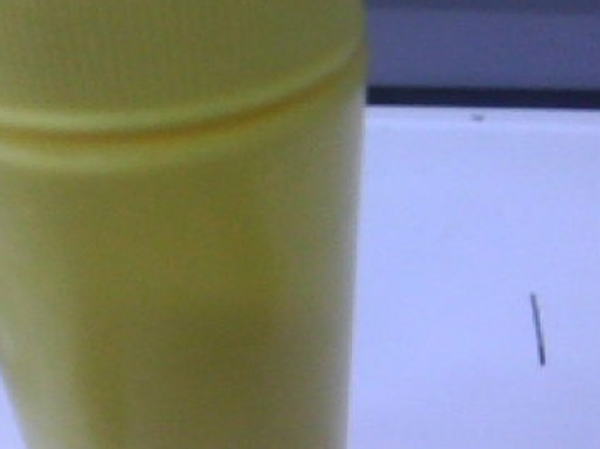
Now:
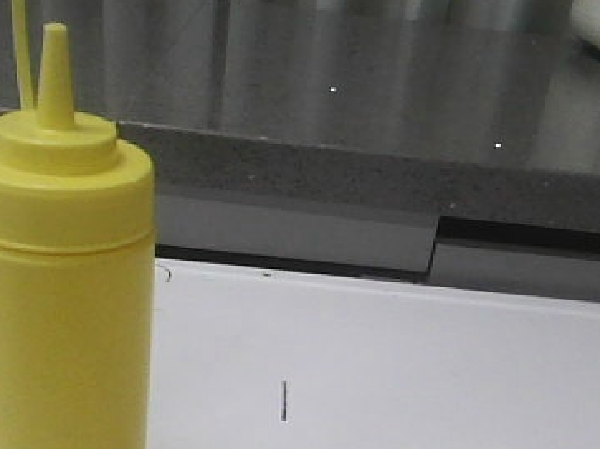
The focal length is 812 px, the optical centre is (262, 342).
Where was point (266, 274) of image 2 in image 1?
[478, 117]
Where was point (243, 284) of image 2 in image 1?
[446, 135]
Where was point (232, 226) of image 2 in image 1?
[425, 48]
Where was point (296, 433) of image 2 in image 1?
[562, 386]
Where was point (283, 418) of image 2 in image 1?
[540, 360]
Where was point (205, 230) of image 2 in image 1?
[386, 57]
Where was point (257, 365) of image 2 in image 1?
[484, 268]
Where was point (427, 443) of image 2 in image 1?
out of view
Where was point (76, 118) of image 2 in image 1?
out of view
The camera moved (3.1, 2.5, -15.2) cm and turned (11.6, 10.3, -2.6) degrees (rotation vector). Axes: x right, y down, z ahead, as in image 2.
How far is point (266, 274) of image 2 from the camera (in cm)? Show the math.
Same point in image 1: (478, 117)
Lens distortion: small
Corrected for the turn = (478, 117) rotated by (-11.6, -10.3, 2.6) degrees = (328, 297)
Disparity in x = 328 - 266 = 62 px
Pixels from centre = 328 - 262 = 66 px
Depth = (focal length * move right - pixels from centre * move ahead) / disparity = (812 * 3.1 - 66 * (-15.2)) / 62 = (2517.2 - (-1003.2)) / 62 = 3520.4 / 62 = 56.8 cm
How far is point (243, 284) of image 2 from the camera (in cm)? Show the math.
Same point in image 1: (446, 135)
Lens distortion: small
Corrected for the turn = (446, 135) rotated by (-11.6, -10.3, 2.6) degrees = (299, 312)
Disparity in x = 299 - 243 = 56 px
Pixels from centre = 299 - 262 = 37 px
Depth = (focal length * move right - pixels from centre * move ahead) / disparity = (812 * 3.1 - 37 * (-15.2)) / 56 = (2517.2 - (-562.4)) / 56 = 3079.6 / 56 = 55.0 cm
